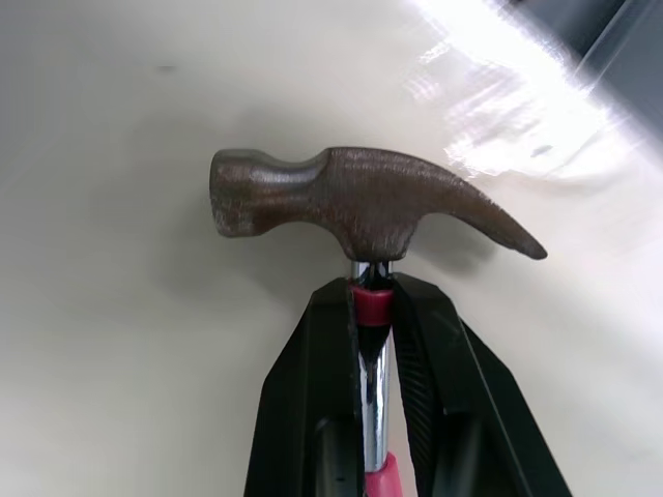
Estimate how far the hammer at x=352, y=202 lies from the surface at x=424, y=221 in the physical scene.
Approx. 1.0 inches.
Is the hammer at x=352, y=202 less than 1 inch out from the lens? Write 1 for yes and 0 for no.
0
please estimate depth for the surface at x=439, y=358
Approx. 2.6 inches.
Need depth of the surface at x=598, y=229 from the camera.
Approx. 4.3 inches.
